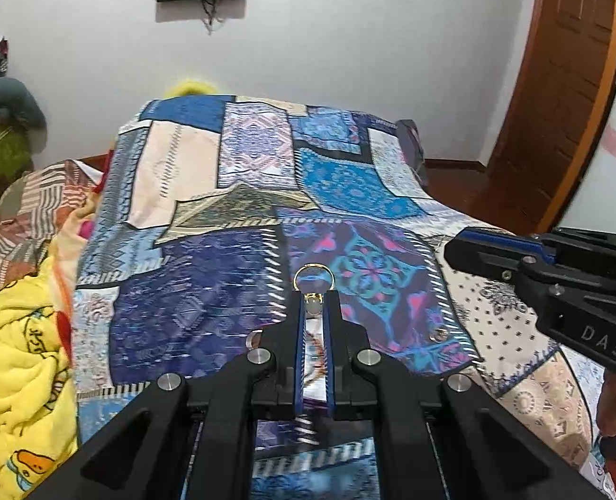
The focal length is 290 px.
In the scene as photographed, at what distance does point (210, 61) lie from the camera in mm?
1097

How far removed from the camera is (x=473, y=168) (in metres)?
2.007

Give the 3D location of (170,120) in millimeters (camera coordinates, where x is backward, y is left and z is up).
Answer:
(-566, 317, 290)

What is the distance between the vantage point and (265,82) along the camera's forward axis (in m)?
1.251

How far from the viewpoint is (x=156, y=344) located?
238mm

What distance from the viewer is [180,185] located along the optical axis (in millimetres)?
510

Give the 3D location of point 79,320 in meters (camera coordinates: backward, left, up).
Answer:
(-0.270, 0.282, -0.094)

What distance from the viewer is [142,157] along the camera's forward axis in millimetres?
488

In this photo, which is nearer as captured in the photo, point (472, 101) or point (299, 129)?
point (299, 129)

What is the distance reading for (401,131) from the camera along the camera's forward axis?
1514 mm

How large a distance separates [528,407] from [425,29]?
5.775ft

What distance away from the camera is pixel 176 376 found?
0.230ft

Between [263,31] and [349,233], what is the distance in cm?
122.9

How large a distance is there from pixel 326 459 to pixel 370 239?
0.267 meters

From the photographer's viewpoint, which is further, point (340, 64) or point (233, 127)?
point (340, 64)

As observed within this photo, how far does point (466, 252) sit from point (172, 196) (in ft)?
1.607

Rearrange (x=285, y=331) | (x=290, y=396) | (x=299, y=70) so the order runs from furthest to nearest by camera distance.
(x=299, y=70), (x=285, y=331), (x=290, y=396)

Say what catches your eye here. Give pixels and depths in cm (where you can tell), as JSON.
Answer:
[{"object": "patchwork bedspread", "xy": [230, 281], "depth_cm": 29.0}, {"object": "wooden door", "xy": [565, 78]}, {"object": "yellow blanket", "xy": [21, 349]}, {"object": "gold ring", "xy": [313, 277]}]
